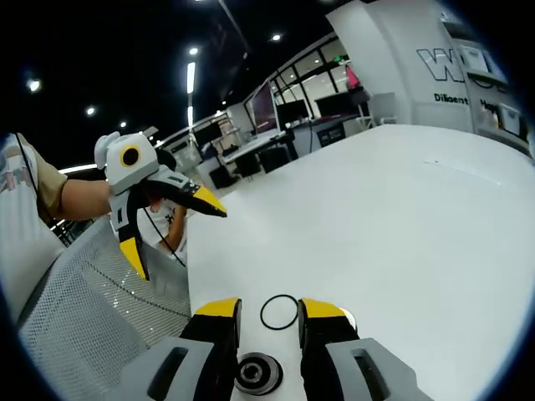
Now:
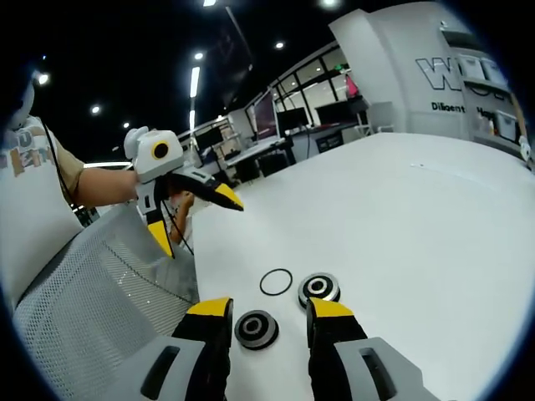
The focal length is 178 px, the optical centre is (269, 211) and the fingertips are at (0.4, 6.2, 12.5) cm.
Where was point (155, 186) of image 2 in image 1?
[128, 197]
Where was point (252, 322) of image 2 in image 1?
[251, 369]
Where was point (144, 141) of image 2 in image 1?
[112, 148]
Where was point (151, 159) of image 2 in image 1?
[122, 168]
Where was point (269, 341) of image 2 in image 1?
[272, 388]
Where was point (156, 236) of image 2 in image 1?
[128, 255]
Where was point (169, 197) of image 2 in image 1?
[149, 206]
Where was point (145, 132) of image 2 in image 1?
[115, 138]
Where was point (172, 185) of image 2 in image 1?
[149, 193]
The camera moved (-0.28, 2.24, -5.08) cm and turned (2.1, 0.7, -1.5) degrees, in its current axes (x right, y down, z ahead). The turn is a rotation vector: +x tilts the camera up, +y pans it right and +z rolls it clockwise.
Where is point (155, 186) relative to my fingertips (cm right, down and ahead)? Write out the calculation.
In image 1: (128, 197)
Lens distortion: too large to triangulate
Estimated depth ≈ 21.8 cm
Right of the camera ≈ -16.7 cm
Down from the camera ≈ -3.6 cm
From the fingertips = (right, down, depth) - fingertips = (-16.7, -3.6, 21.8) - (0.4, 6.2, 12.5) = (-17.1, -9.8, 9.3) cm
Would the fingertips close on that exact spot? no
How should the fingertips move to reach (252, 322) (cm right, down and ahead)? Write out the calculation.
In image 1: (251, 369)
Lens distortion: too large to triangulate
Estimated depth ≈ 14.6 cm
Right of the camera ≈ -1.6 cm
Down from the camera ≈ 10.8 cm
From the fingertips = (right, down, depth) - fingertips = (-1.6, 10.8, 14.6) - (0.4, 6.2, 12.5) = (-2.0, 4.6, 2.1) cm
Would the fingertips close on that exact spot? no
